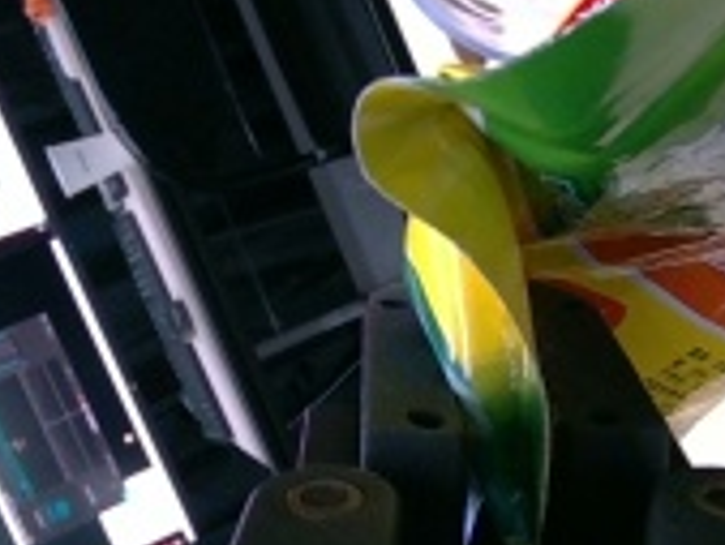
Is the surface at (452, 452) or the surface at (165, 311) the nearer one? surface at (452, 452)
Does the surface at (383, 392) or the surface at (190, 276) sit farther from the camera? surface at (190, 276)
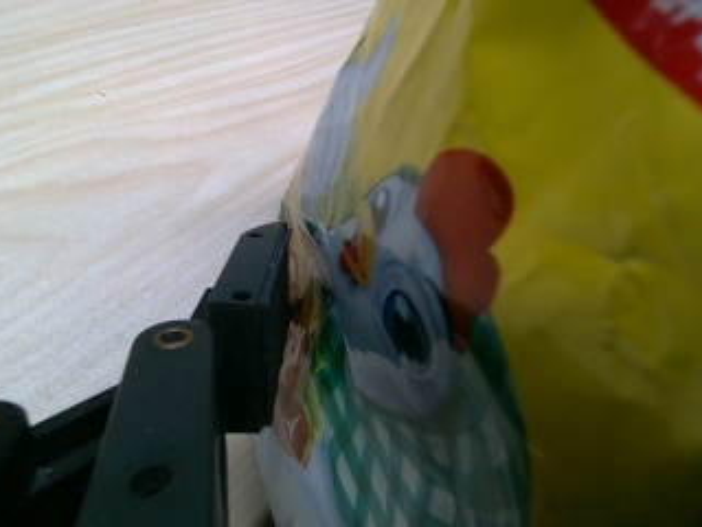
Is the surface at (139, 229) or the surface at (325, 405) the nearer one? surface at (325, 405)
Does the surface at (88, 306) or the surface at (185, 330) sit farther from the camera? surface at (88, 306)
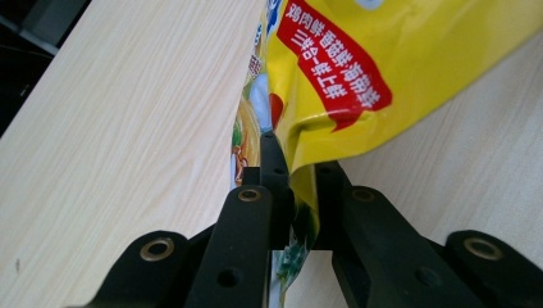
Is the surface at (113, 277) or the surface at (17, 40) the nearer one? surface at (113, 277)
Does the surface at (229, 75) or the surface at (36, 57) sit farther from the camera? surface at (36, 57)
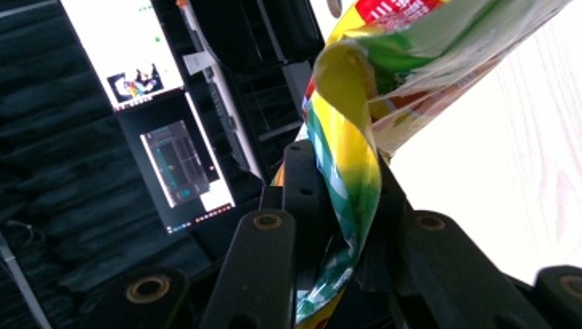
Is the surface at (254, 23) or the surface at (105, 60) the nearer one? surface at (254, 23)
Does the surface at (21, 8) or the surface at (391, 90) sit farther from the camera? surface at (21, 8)
